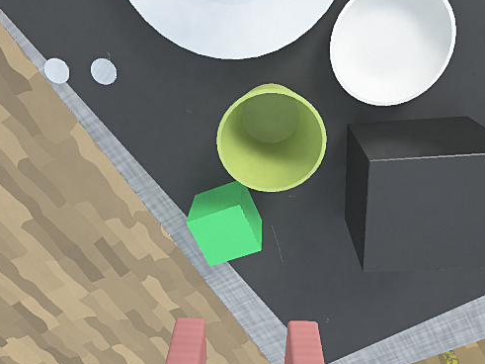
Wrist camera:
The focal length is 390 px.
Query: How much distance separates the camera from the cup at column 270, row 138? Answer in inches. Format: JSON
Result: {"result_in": 14.8}
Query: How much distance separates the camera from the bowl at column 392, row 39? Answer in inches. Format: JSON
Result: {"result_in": 12.9}
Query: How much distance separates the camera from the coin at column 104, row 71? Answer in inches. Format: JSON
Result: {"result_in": 14.1}
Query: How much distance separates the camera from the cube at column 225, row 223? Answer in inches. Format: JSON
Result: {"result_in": 14.2}
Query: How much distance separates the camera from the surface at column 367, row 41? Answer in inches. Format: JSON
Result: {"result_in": 13.0}
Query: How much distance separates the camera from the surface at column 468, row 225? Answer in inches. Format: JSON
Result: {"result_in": 12.1}
